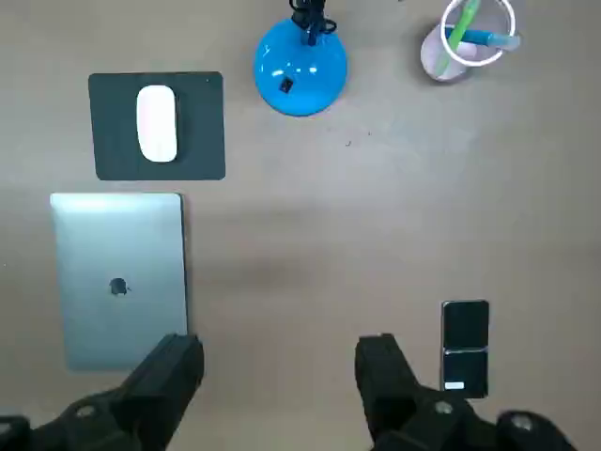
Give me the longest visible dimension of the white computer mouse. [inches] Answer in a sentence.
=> Taking its longest dimension, the white computer mouse measures about 4.4 in.
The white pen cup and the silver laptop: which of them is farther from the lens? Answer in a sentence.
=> Of the white pen cup and the silver laptop, the more remote from the camera is the silver laptop.
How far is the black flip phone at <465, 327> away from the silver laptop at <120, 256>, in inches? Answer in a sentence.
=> The black flip phone at <465, 327> and the silver laptop at <120, 256> sit about 22.3 in from each other.
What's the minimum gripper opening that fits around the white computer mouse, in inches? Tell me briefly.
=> The white computer mouse has a width of 2.3 in.
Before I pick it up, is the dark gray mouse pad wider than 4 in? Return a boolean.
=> True
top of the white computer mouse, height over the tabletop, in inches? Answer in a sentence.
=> The top of the white computer mouse is 0.9 in above the tabletop.
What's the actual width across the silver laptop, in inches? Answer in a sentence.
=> From the image, the width of the silver laptop is estimated at 8.4 in.
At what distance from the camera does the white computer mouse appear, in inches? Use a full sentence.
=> The distance between the camera and the white computer mouse comes out to 21.1 in.
